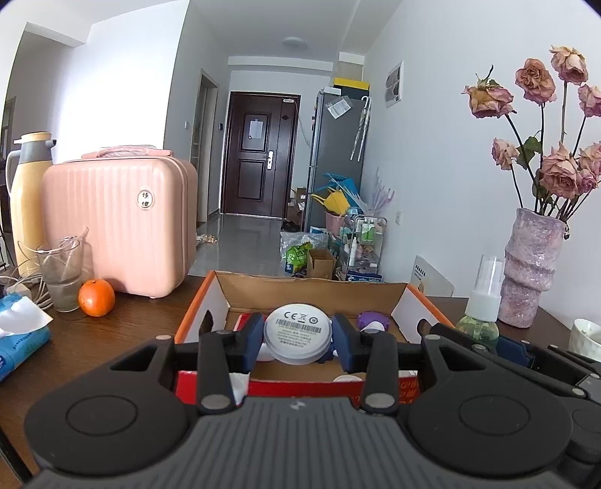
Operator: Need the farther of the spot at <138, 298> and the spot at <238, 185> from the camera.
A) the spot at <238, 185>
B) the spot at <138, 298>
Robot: A
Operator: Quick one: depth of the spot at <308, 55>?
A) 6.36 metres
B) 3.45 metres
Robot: B
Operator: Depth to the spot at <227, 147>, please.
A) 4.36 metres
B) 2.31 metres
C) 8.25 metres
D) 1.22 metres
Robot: A
